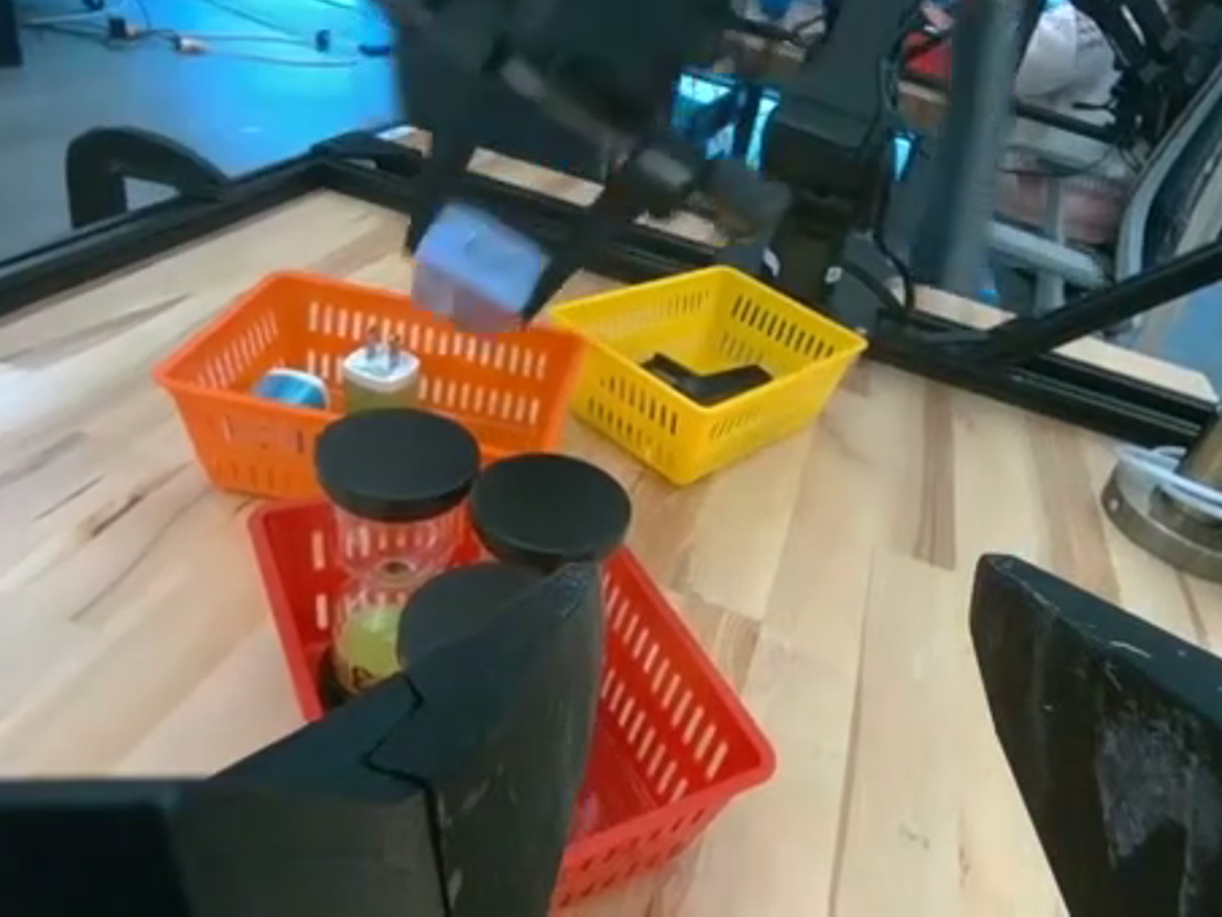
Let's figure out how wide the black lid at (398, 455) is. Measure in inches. 1.7 in
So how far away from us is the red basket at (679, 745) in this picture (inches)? 10.9 in
